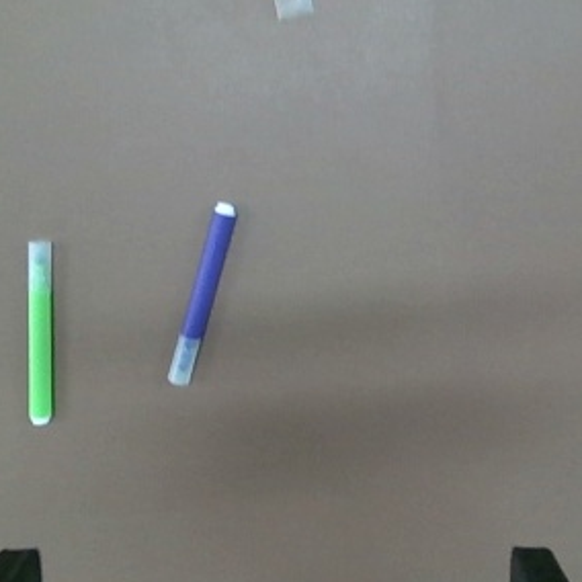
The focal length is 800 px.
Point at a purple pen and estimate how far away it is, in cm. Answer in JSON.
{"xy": [224, 216], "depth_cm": 54.3}
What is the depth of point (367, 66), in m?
0.530
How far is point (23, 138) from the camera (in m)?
0.541
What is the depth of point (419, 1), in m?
0.522
